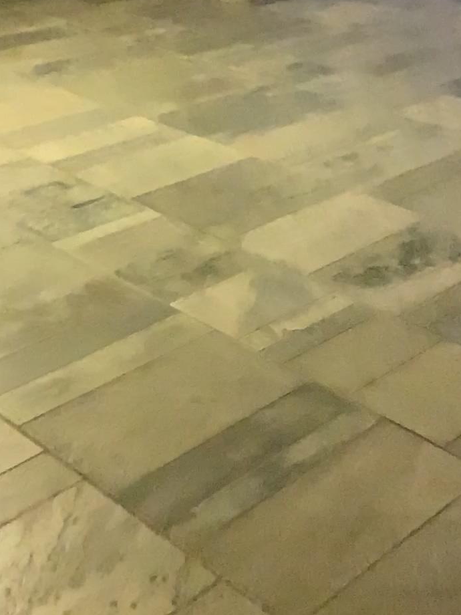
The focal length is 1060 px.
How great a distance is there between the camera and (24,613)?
1.45m

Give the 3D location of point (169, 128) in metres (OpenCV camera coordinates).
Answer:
(-0.19, -0.55, 3.22)

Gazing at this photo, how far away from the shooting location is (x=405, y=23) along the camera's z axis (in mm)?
4478

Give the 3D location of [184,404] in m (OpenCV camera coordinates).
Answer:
(-0.08, 0.17, 1.89)

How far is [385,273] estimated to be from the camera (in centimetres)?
235

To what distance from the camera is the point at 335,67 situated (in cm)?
384

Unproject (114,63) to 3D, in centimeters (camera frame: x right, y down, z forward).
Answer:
(-43, -90, 387)

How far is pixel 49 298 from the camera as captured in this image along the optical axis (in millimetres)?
2227

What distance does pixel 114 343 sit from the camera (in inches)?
81.5

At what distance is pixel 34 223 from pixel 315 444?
3.53ft

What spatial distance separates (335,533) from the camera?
1.59 m

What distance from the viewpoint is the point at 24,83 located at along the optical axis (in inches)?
143

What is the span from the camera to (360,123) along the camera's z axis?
328 cm
